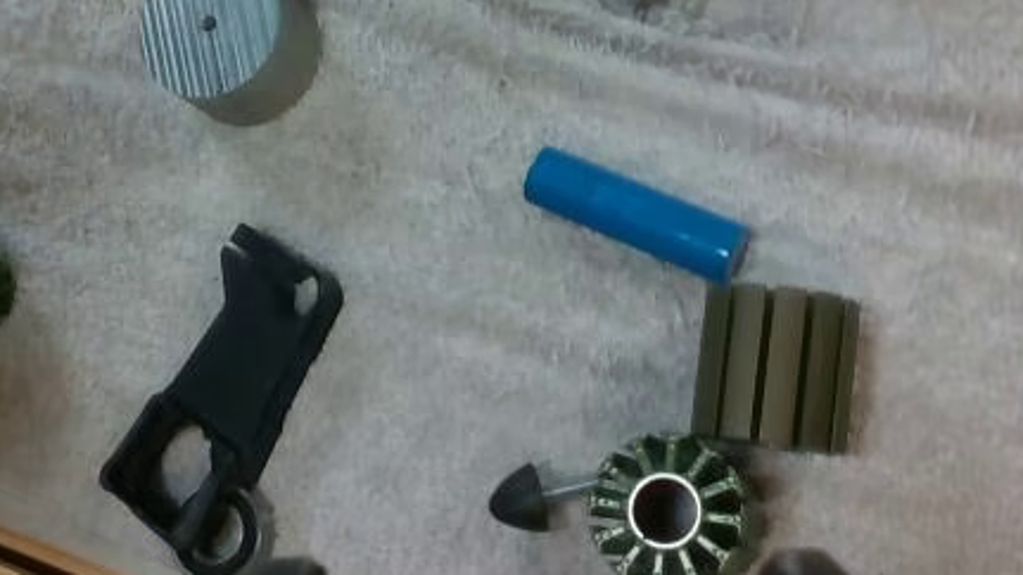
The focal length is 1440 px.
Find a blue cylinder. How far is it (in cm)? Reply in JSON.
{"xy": [575, 188], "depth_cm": 41.7}
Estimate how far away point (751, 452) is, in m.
0.398
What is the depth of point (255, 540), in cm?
43.5
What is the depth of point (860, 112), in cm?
40.7
